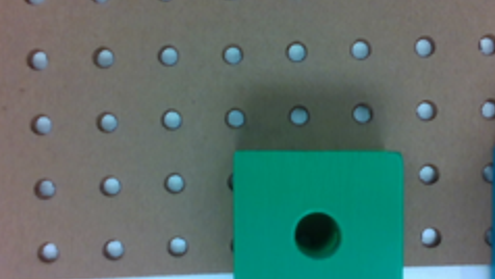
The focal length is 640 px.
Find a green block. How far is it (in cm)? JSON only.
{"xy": [294, 275], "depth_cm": 21.7}
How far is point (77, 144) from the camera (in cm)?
24.4
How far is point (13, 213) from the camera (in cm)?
24.4
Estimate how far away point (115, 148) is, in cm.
24.4
